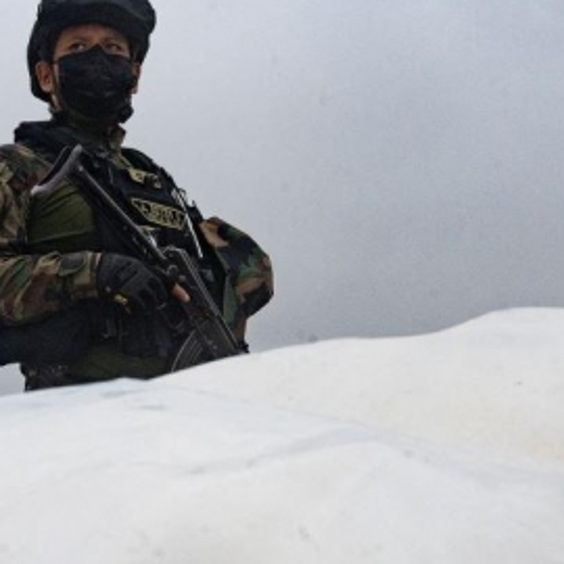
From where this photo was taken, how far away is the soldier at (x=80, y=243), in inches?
Approx. 141.7 in
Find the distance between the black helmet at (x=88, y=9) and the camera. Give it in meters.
Approx. 3.717 m
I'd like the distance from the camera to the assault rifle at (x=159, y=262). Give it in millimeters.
Approx. 3568 mm
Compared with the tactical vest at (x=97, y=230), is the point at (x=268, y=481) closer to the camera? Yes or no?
Yes
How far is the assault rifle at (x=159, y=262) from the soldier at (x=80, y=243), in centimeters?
Approx. 17.0 cm
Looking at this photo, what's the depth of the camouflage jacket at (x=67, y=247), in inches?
Approx. 142.0 in
